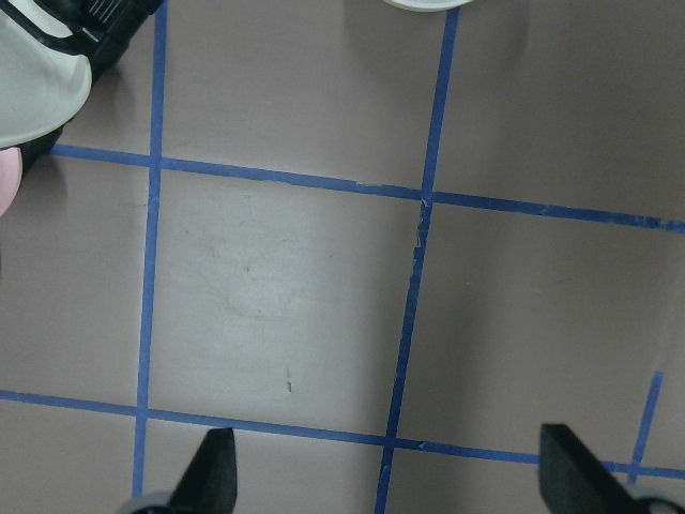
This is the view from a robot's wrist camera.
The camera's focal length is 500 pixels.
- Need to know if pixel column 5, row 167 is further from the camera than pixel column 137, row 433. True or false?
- false
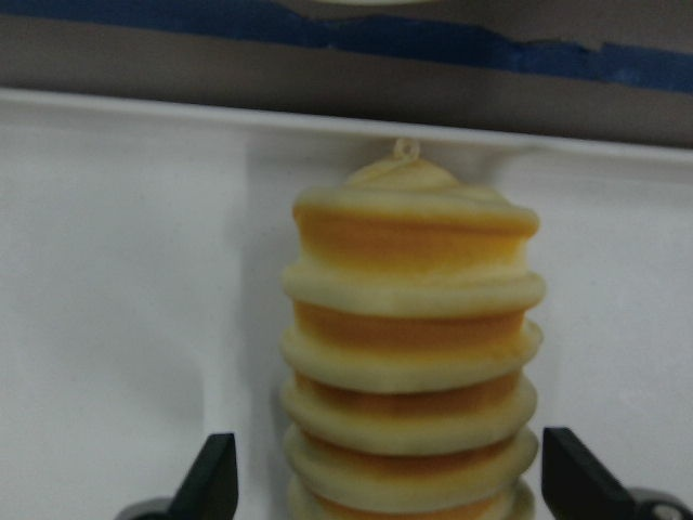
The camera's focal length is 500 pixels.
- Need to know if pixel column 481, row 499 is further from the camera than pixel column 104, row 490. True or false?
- false
